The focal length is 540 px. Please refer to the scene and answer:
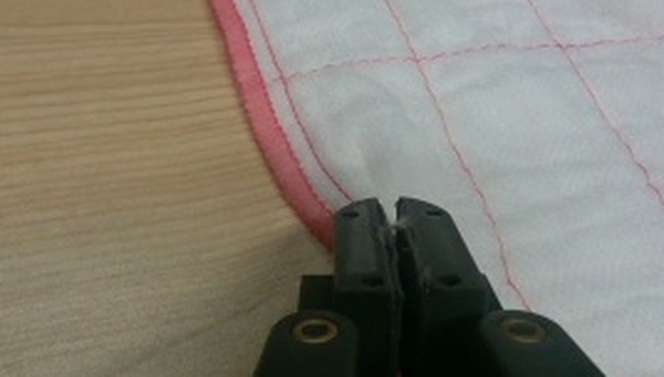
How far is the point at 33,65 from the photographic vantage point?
0.129m

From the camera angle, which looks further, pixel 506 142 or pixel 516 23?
pixel 516 23

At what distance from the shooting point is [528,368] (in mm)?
62

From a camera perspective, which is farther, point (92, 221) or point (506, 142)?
point (506, 142)

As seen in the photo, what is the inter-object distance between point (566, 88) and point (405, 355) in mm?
105

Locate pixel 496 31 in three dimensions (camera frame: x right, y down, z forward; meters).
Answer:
(0.049, -0.046, 0.161)

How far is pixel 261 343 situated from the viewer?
0.333 ft

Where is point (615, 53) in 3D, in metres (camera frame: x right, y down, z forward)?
(0.086, -0.041, 0.165)

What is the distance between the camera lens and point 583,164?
0.455ft

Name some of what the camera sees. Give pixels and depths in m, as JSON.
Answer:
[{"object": "cloth", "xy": [603, 90], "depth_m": 0.155}]

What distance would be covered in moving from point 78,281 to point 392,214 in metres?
0.062

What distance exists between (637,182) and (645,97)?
32mm

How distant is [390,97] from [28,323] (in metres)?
0.096

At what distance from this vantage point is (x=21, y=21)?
136 mm

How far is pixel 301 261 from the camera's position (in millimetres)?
112

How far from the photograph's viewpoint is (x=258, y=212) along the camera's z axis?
117 mm

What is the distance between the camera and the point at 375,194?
0.382 ft

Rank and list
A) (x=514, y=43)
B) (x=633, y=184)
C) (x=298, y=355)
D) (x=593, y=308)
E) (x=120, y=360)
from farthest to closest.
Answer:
(x=514, y=43), (x=633, y=184), (x=593, y=308), (x=120, y=360), (x=298, y=355)
